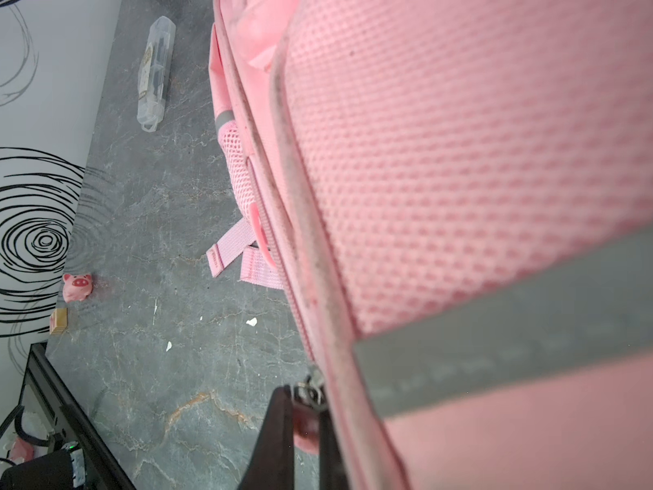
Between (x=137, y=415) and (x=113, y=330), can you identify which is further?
(x=113, y=330)

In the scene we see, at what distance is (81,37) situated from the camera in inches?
19.00

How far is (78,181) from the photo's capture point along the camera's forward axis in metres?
0.504

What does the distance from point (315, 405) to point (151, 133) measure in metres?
0.393

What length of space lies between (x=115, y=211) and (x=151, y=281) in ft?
0.504

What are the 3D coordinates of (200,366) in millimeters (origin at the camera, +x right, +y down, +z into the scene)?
(-112, 100, 234)

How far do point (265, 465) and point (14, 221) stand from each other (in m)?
0.660

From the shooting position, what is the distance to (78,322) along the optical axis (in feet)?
1.257

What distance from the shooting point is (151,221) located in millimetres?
312

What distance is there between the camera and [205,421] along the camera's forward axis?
0.222 m

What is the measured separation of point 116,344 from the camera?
1.039ft

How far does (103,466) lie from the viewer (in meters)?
0.286

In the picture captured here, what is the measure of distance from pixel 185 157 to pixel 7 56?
1.436ft

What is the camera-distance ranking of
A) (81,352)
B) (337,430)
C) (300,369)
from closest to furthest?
(337,430) < (300,369) < (81,352)

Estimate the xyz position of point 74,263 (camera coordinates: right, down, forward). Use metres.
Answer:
(-0.420, 0.029, 0.423)

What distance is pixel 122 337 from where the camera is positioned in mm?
311

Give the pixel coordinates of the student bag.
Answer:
(494, 170)
